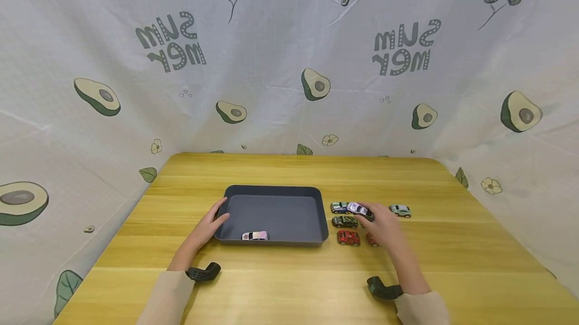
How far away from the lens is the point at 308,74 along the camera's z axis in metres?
0.59

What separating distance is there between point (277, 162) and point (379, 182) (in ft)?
1.11

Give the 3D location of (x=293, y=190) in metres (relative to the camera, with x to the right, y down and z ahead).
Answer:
(0.011, 0.094, 0.633)

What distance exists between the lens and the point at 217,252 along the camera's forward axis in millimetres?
476

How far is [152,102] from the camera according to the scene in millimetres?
560

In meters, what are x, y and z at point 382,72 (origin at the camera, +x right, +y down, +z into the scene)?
(0.256, -0.276, 0.592)

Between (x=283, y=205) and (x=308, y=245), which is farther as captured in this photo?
(x=283, y=205)

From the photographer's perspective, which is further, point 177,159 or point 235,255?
point 177,159

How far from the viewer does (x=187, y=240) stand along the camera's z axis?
44.3 cm

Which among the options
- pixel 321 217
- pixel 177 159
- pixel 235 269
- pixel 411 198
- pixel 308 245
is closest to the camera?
pixel 235 269

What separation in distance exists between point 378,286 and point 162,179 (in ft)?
2.14

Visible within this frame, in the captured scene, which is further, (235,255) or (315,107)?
(315,107)

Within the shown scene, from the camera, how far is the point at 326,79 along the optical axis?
59.8 cm

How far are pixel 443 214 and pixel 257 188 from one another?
0.52 m

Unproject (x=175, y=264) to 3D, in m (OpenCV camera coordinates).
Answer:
(-0.229, 0.227, 0.414)

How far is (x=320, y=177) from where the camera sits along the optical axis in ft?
2.24

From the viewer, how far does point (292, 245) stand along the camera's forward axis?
0.51 metres

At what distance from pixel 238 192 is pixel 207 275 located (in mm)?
248

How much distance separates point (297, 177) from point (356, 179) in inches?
7.44

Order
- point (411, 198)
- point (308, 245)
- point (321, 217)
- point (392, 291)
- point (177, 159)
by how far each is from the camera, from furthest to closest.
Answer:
1. point (177, 159)
2. point (411, 198)
3. point (321, 217)
4. point (308, 245)
5. point (392, 291)

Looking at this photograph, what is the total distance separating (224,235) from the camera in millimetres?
511

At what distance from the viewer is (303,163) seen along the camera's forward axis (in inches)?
28.89

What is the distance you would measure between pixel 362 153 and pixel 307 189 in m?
0.30
